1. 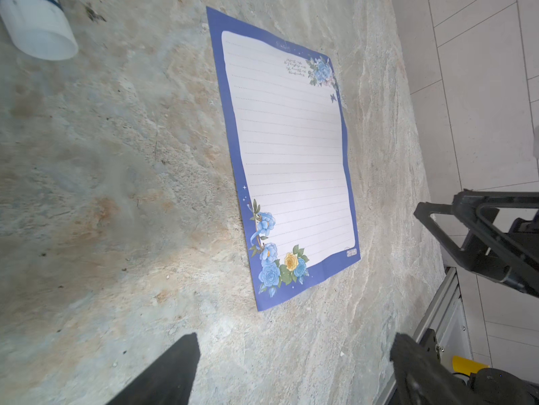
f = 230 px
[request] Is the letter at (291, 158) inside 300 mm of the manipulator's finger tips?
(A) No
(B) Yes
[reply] B
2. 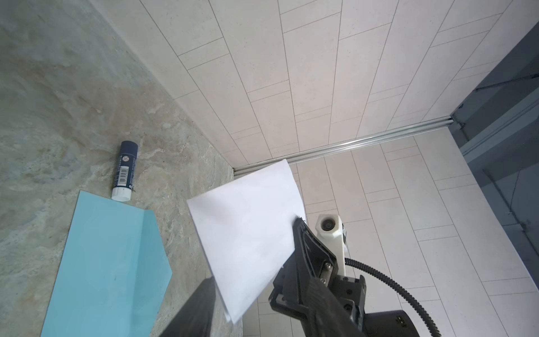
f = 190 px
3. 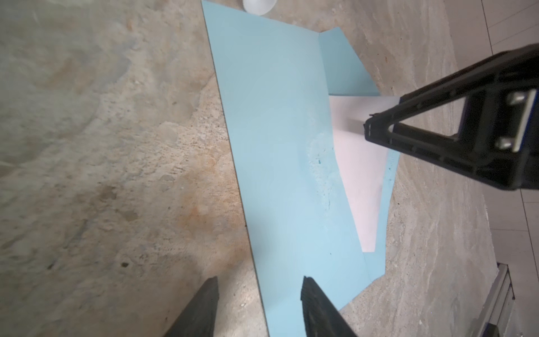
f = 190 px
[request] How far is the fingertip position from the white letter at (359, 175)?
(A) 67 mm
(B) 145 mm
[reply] B
